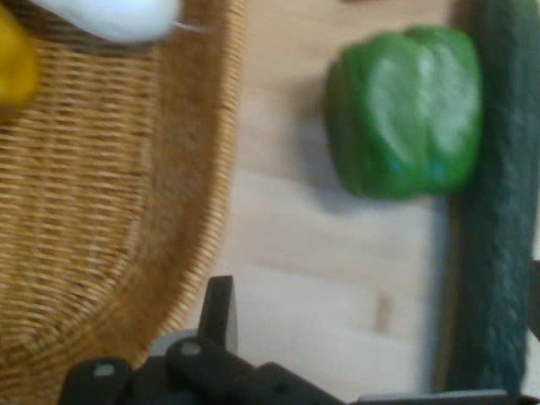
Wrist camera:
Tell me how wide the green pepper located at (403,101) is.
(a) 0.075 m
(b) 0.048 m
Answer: a
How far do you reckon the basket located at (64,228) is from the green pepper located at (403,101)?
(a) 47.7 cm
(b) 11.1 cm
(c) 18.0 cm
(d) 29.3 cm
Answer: c
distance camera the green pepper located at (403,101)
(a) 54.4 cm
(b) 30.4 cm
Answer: b
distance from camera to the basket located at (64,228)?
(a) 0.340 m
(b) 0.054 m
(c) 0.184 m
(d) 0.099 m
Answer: a
